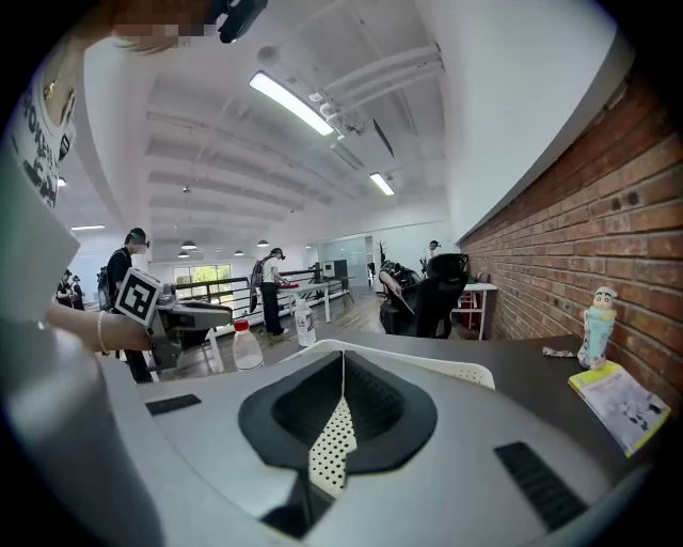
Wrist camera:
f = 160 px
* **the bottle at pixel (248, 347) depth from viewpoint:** 0.32 m.
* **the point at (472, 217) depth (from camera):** 1.58 m.
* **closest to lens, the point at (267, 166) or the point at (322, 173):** The point at (267, 166).
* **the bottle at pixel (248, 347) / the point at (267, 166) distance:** 4.34 m.
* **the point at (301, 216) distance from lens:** 5.75 m.
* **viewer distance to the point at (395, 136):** 2.24 m.
